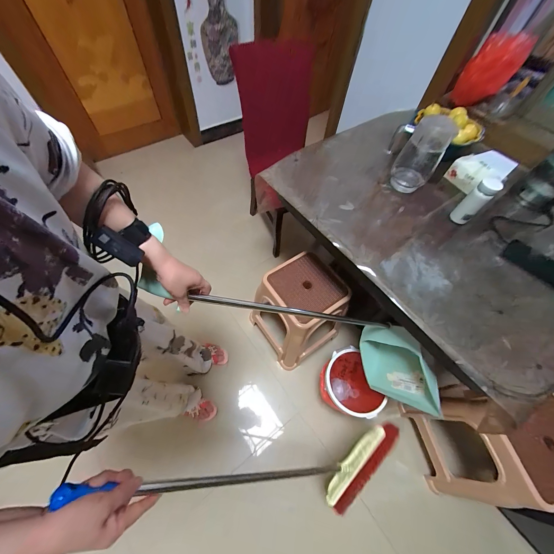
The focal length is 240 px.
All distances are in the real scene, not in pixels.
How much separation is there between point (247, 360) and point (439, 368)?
96.6cm

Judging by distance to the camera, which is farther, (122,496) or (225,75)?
(225,75)

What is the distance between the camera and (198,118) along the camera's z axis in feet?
6.073

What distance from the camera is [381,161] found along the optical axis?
2.888 feet

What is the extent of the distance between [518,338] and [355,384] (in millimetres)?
647

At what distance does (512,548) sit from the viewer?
2.962 feet

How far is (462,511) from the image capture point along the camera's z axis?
998 mm

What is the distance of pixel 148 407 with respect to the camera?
0.704 m

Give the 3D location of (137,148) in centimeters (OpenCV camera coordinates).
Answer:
(-122.4, -113.5, 213.5)

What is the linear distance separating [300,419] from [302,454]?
136 mm

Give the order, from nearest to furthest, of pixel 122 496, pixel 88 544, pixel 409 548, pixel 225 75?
pixel 88 544
pixel 122 496
pixel 409 548
pixel 225 75

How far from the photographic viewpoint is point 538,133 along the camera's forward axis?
0.925m

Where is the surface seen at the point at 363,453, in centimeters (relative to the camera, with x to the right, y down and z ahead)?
(26.8, 54.9, 75.6)

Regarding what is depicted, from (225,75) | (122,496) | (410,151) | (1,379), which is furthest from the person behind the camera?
(225,75)

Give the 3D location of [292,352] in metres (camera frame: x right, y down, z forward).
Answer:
(0.075, 0.376, 1.205)

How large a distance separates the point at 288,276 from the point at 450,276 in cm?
54.1

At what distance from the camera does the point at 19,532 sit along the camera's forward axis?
0.279 metres

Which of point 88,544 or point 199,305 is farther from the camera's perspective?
point 199,305

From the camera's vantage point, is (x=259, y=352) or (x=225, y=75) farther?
(x=225, y=75)

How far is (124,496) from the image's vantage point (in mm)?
345

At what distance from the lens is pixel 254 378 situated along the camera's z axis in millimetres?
1275

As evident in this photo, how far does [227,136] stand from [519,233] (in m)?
2.022

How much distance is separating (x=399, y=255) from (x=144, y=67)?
6.368ft
